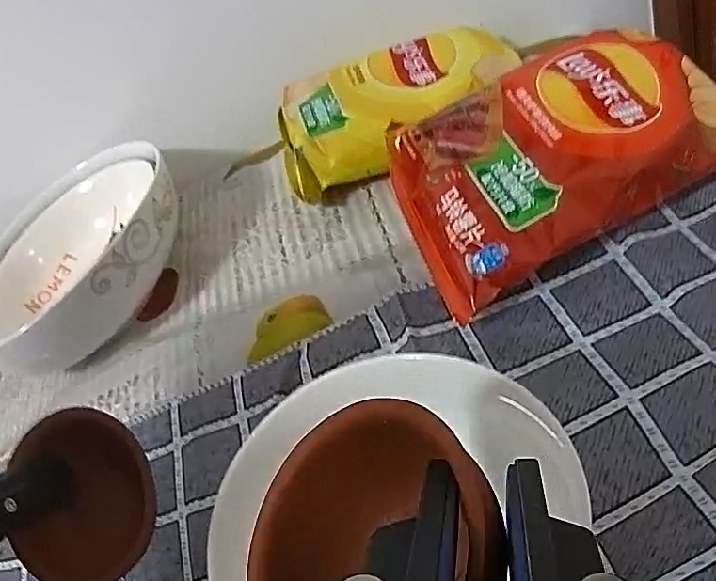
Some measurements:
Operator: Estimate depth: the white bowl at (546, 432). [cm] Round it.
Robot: Around 16 cm.
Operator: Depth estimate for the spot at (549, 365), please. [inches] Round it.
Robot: Around 9 in.
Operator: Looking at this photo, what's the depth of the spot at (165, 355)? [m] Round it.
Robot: Around 0.33 m.
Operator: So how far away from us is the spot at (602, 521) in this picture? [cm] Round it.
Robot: Around 18 cm.
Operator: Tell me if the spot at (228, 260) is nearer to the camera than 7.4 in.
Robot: No.
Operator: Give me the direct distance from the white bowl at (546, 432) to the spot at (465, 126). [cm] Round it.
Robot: Around 16 cm.
